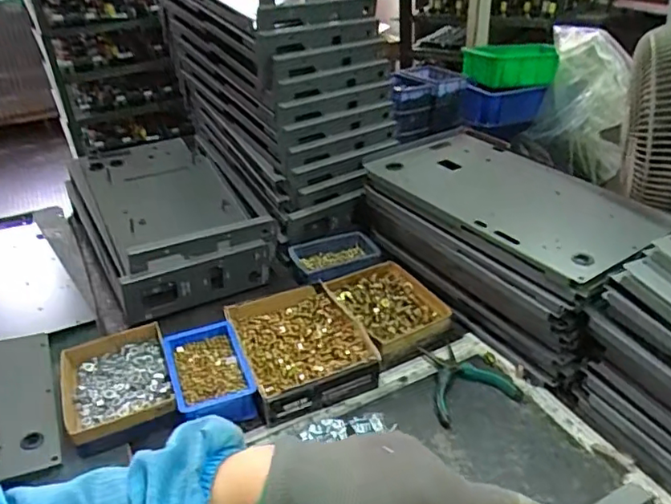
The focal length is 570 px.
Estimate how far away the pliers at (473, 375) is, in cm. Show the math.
Edge pixels: (438, 421), (522, 391)
Physical span across the line of sight ≈ 12.4 cm
Span in the image = sqrt((522 - 438)^2 + (421 - 391)^2) = 89 px
Distance from the camera = focal length * physical span / span in the image = 570 * 12.4 / 89 = 79.4 cm
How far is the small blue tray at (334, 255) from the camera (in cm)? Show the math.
Edge pixels: (295, 265), (376, 244)
Physical span across the line of sight ≈ 14.9 cm
Span in the image = sqrt((376 - 295)^2 + (265 - 244)^2) = 84 px
Distance from the camera = focal length * physical span / span in the image = 570 * 14.9 / 84 = 101.1 cm
